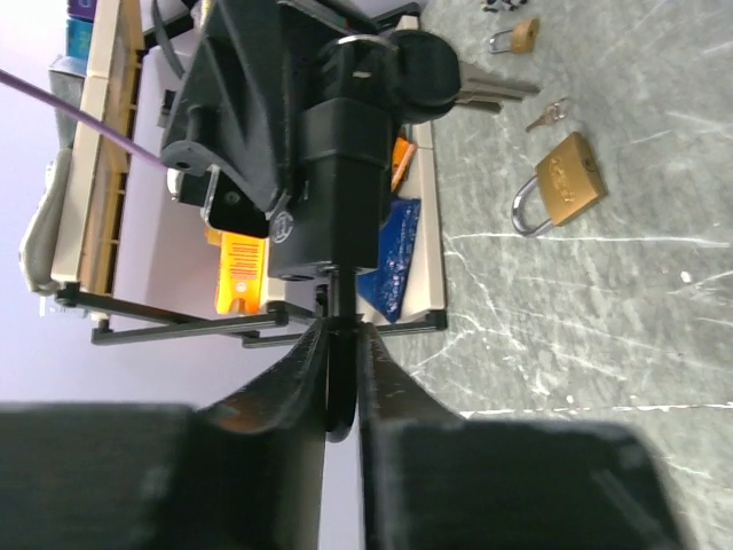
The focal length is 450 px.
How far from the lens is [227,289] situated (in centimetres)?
52.9

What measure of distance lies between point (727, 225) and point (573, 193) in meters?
0.118

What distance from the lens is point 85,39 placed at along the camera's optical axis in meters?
0.522

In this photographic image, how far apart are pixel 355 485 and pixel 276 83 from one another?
2.405ft

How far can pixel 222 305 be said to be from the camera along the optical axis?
53.3 centimetres

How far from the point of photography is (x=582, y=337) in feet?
1.241

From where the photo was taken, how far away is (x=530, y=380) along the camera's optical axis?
0.432 m

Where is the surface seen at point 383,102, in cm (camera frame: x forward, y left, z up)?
(14.4, -0.6, 5.7)

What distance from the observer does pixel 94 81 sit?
0.483 metres

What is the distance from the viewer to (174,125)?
19.6 cm

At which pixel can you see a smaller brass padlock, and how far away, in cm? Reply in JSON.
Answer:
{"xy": [518, 34], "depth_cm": 45.8}

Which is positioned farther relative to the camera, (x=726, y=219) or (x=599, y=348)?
(x=599, y=348)

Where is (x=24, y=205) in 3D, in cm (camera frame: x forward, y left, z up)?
(69.3, 53.2, 11.3)

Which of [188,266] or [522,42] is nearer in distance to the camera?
[522,42]

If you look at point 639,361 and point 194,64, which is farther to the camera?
point 639,361

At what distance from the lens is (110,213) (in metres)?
0.637

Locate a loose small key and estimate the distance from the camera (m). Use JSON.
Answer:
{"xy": [548, 112], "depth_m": 0.428}

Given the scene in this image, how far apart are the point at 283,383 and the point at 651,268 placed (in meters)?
0.325

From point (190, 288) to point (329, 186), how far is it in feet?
2.136
